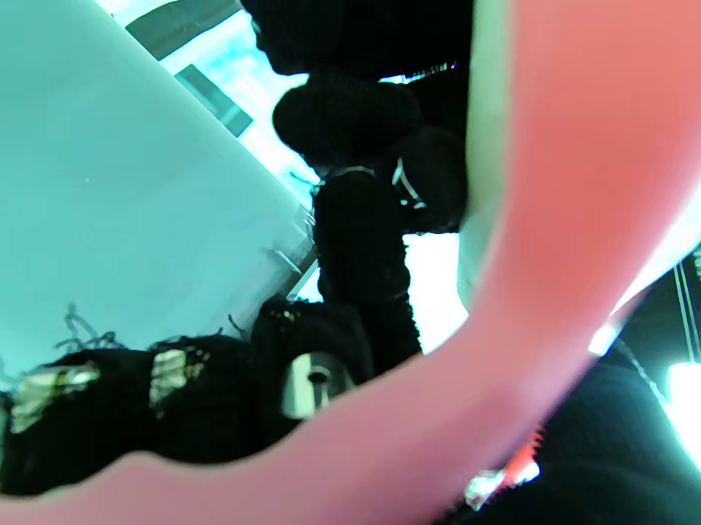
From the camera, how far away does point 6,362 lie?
15.6cm

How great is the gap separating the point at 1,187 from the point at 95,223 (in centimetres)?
3.6

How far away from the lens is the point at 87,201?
6.51 inches

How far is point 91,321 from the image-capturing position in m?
0.163

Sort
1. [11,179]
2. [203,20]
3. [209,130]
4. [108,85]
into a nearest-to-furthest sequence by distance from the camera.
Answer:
[11,179] < [108,85] < [209,130] < [203,20]

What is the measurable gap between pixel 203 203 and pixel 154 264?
1.51 inches

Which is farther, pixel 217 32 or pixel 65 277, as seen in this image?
pixel 217 32

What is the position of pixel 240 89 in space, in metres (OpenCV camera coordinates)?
(-0.190, -0.298, 0.675)

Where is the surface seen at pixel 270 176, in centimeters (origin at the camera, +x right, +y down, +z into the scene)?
(-4.5, -4.8, 22.0)

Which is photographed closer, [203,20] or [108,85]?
[108,85]

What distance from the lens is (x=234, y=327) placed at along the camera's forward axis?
194 millimetres

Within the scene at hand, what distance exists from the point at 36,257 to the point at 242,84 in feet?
2.004

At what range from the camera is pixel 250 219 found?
20.7 centimetres

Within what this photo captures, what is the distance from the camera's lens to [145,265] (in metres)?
0.176

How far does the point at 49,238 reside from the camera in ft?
0.512

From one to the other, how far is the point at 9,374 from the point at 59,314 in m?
0.036

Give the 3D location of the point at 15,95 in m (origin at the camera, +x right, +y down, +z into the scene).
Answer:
(-0.137, -0.069, 0.151)

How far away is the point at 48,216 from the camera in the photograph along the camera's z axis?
0.514ft

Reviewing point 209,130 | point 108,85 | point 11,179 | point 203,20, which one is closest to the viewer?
point 11,179

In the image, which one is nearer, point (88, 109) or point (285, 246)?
point (88, 109)

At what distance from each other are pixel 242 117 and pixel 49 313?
1.923ft

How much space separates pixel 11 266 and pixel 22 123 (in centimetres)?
5.9

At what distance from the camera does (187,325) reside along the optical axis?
0.183 m
